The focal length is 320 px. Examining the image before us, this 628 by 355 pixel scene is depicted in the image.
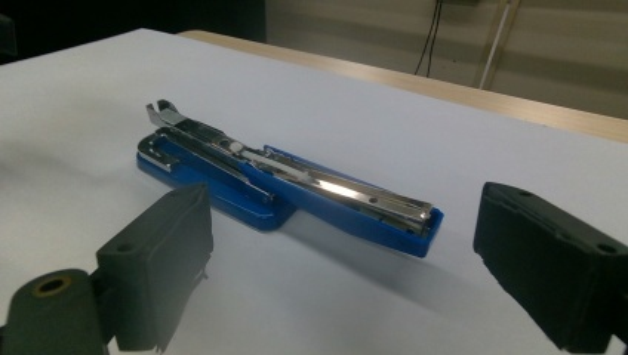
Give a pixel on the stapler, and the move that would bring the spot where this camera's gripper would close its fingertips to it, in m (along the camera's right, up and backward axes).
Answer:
[296,184], offset (-0.018, 0.003, -0.062)

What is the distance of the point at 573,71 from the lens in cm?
113.3

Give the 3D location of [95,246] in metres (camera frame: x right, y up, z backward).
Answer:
(-0.125, -0.040, -0.183)

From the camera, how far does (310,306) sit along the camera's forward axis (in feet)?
0.503

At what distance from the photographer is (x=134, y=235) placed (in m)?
0.066

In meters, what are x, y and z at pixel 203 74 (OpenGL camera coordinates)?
(-0.129, 0.121, -0.378)

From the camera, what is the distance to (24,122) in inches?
11.65

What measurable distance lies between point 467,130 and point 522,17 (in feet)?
3.819

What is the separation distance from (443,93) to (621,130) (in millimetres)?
171

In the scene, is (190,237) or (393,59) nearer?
(190,237)

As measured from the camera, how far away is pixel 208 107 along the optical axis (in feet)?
1.032

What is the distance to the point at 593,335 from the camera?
0.214 feet

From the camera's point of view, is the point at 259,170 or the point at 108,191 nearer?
the point at 259,170

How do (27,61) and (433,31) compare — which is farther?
(433,31)

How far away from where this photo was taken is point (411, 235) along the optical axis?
14.4 centimetres

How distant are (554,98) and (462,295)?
1.387m

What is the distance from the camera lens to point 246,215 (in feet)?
0.627

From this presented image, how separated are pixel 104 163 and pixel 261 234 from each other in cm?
14.8
